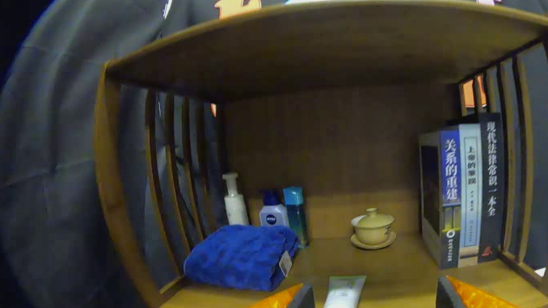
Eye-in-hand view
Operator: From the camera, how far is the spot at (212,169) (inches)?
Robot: Depth: 23.8 inches.
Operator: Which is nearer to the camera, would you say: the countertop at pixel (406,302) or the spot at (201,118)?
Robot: The nearer one is the countertop at pixel (406,302).
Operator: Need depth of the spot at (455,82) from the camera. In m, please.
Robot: Its depth is about 0.468 metres.
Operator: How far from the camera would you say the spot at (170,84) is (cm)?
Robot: 45.1 centimetres.
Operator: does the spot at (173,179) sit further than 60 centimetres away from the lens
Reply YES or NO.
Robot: NO
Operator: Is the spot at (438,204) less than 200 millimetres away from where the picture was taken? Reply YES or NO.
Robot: NO
